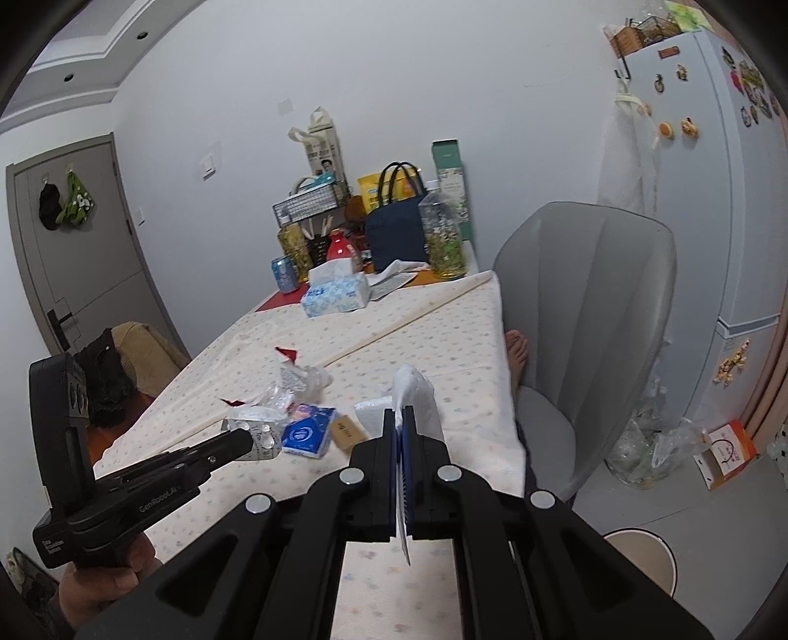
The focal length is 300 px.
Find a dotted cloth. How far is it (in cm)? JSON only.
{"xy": [444, 330], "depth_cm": 50.1}
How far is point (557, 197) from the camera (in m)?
0.891
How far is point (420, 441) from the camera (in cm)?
10.0
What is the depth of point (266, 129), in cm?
94.5
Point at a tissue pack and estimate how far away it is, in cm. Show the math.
Location: (345, 294)
Edges: (302, 306), (369, 288)
Apparent span = √((369 − 302)² + (306 − 288)²) = 69 px
Real span ≈ 15.2 cm
Distance = focal length × real span / apparent span = 300 × 15.2 / 69 = 66.1 cm
